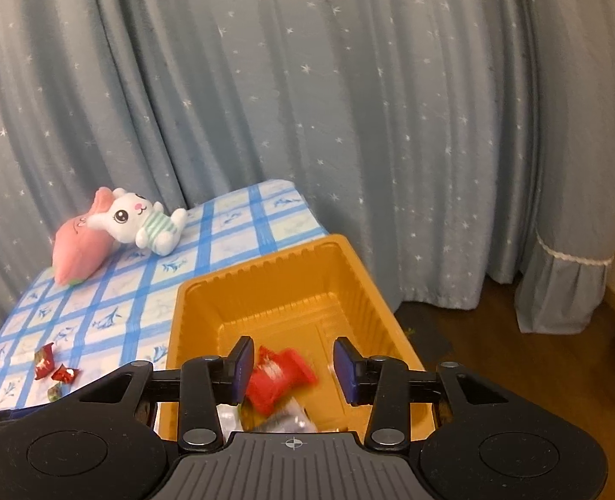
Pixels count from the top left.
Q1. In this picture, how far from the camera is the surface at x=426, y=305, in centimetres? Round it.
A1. approx. 131 centimetres

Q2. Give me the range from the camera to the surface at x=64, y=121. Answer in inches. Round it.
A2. approx. 25 inches

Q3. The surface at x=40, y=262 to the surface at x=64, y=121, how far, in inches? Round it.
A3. approx. 18 inches

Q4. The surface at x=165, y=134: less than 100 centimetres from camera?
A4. yes

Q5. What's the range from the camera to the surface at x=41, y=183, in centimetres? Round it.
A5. approx. 67 centimetres

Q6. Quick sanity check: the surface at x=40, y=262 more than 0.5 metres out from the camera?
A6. yes

